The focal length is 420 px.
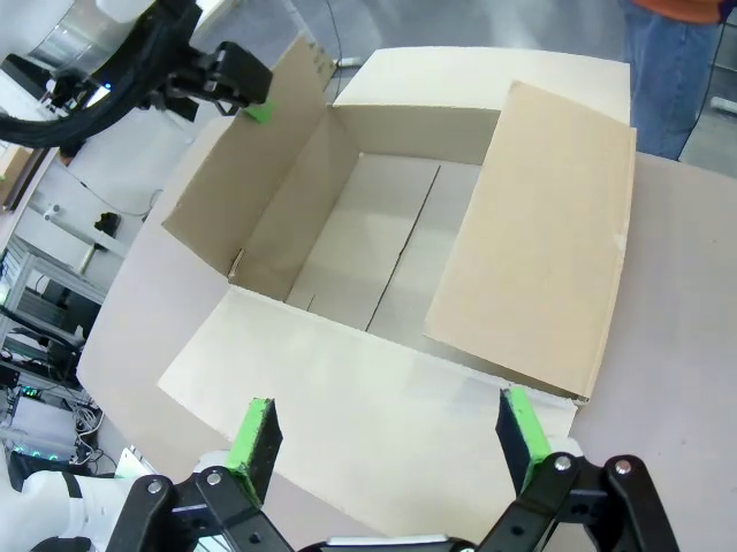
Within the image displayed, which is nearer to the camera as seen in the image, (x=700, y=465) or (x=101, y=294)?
(x=700, y=465)

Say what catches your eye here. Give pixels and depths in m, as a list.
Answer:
- box [380,220]: 0.492 m

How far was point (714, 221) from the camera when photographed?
0.329 m

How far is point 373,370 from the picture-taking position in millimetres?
308

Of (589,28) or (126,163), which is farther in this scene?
(126,163)

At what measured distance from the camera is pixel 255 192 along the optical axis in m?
0.409

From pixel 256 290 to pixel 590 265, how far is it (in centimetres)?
34.0

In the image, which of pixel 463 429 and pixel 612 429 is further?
pixel 612 429

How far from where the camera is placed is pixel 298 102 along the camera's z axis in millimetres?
412

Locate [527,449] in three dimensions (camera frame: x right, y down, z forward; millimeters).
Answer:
(44, 46, 105)

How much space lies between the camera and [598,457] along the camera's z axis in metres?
0.304

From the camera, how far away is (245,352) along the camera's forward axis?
0.354 m

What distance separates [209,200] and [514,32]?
1892mm

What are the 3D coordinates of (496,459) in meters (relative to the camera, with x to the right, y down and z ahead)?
(0.081, 0.111, 0.242)

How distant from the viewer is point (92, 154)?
3.250 metres

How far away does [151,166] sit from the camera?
2.528 metres

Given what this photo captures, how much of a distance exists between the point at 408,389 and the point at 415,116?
29.9cm

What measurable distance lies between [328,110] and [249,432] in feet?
1.437
